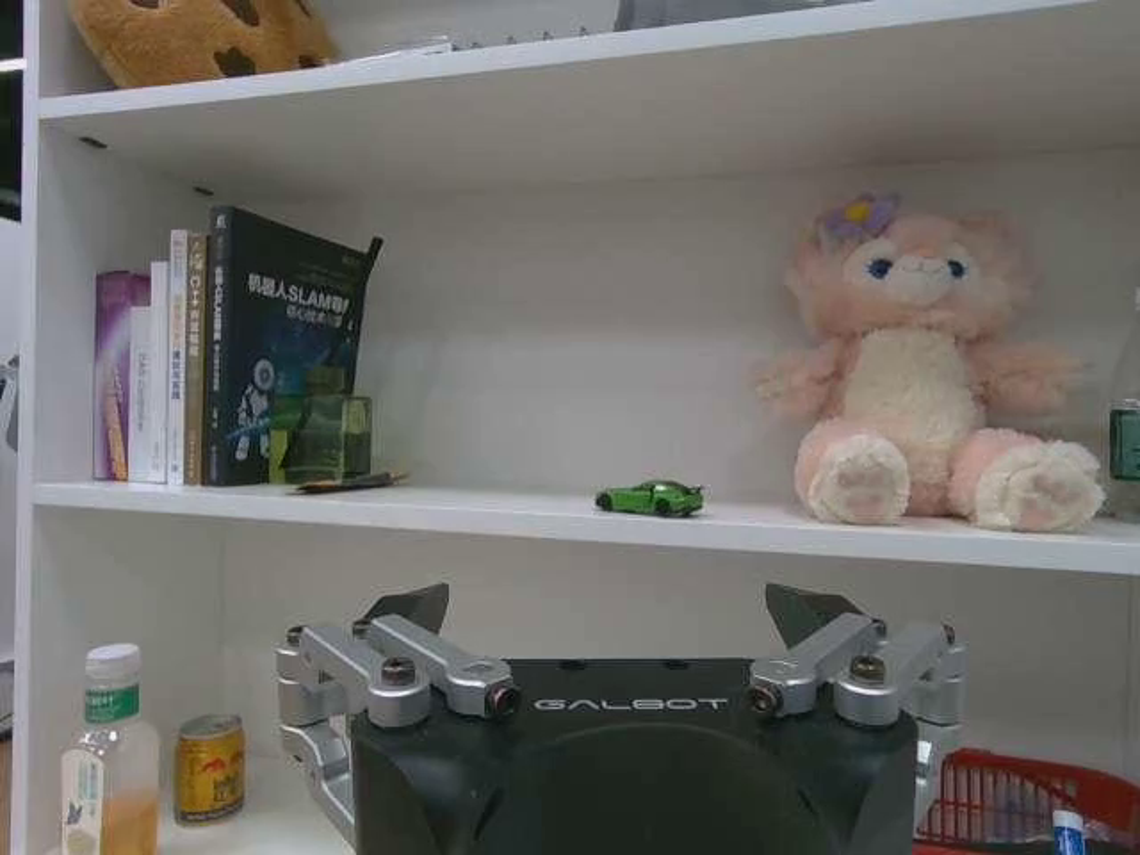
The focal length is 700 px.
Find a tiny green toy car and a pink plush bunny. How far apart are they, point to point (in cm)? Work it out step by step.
Tiny green toy car: pixel (654, 497), depth ~ 49.7 cm
Pink plush bunny: pixel (909, 298), depth ~ 54.5 cm
Difference in the image plane ~ 25.5 cm
Depth difference = 54.5 - 49.7 = 4.8 cm
Total distance = sqrt(difference in the image plane**2 + depth difference**2) = sqrt(25.5**2 + 4.8**2) = 25.9 cm
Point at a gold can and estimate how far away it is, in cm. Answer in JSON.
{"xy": [211, 740], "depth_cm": 69.6}
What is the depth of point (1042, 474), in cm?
44.2
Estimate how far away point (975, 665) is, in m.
0.65
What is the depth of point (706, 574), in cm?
70.7
